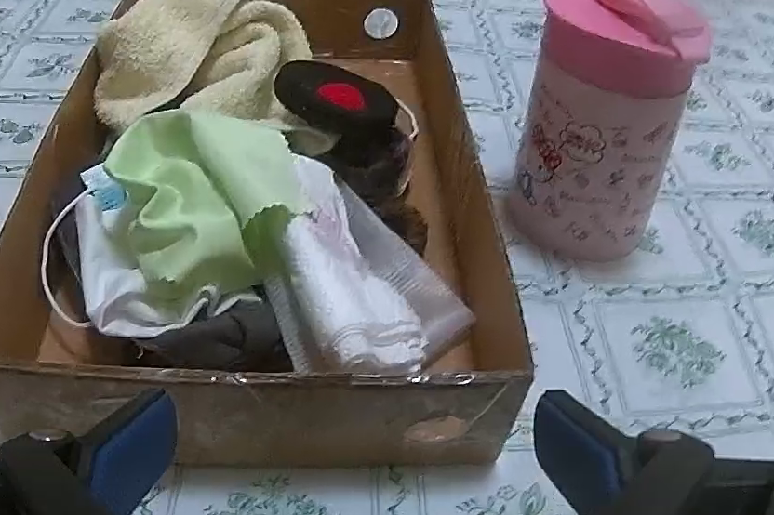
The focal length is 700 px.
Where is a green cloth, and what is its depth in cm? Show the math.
Location: (211, 186)
Edges: (188, 111), (230, 291)
Size in the image = sqrt((230 - 188)^2 + (291 - 111)^2) = 185 px
True size: about 7.8 cm
Distance = focal length * true size / size in the image = 700 * 7.8 / 185 = 29.5 cm
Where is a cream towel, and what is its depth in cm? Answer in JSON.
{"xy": [206, 44], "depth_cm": 39.4}
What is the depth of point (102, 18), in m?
0.568
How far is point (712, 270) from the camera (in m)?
0.374
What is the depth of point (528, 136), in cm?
37.3
